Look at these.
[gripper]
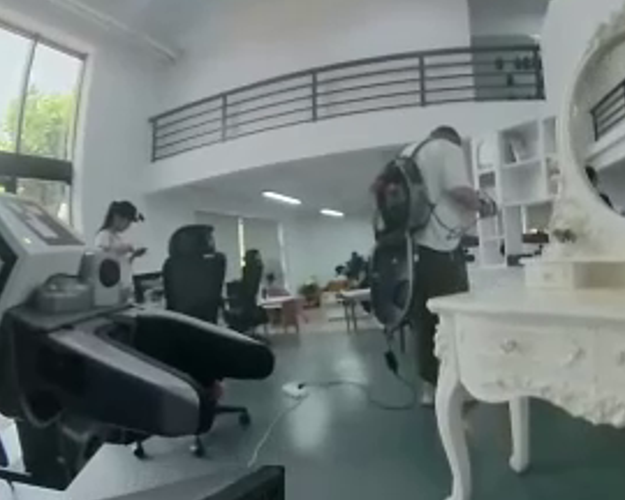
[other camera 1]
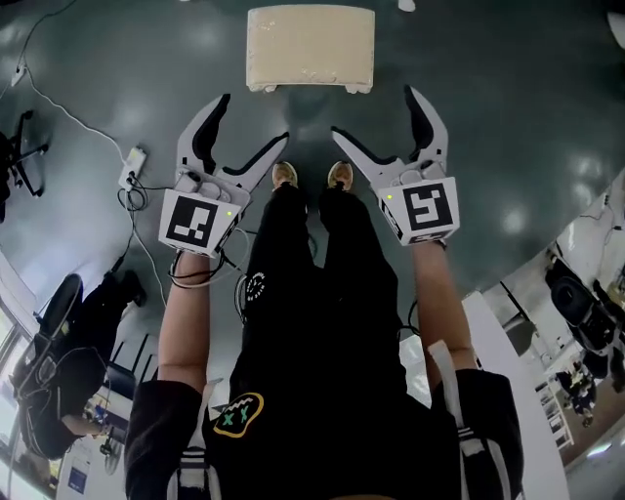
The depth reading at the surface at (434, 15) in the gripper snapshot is 2.69 m.
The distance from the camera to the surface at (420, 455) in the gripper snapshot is 1.37 m.
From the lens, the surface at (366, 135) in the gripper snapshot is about 2.99 m away.
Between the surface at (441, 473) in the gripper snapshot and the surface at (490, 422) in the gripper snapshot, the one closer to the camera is the surface at (441, 473) in the gripper snapshot.
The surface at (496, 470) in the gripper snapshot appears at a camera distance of 1.08 m.
